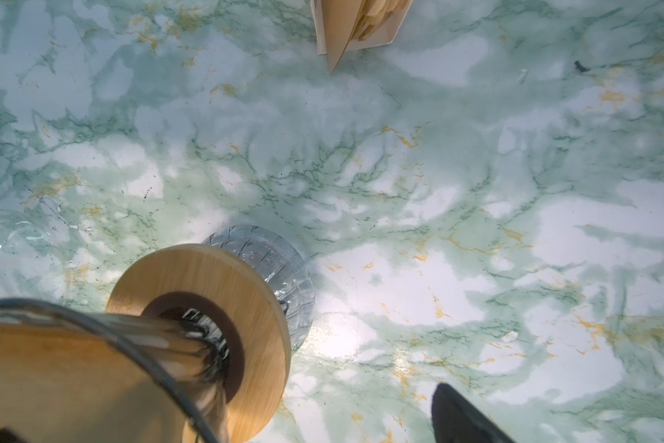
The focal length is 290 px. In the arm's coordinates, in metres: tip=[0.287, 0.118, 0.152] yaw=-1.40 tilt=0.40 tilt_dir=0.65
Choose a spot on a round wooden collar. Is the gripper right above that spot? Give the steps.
Round wooden collar: at (187, 276)
Spot straight below the gripper: (322, 282)
Offset right in the image ≈ -0.056 m
Offset up in the image ≈ 0.027 m
Image right, in the arm's axes = (cos(yaw), sin(yaw)) = (cos(-1.40), sin(-1.40)) = (0.170, -0.985)
Image up, in the arm's axes = (-sin(yaw), cos(yaw)) = (0.985, 0.170)
Move = offset right × image right + offset up × image up = -0.056 × (0.170, -0.985) + 0.027 × (0.985, 0.170) = (0.017, 0.060) m
Target = tip + move = (0.287, 0.118) + (0.017, 0.060) = (0.304, 0.178) m
Length of the move = √(0.017² + 0.060²) = 0.062 m
Lined up (within 0.02 m)? 0.062 ≥ 0.02, so no
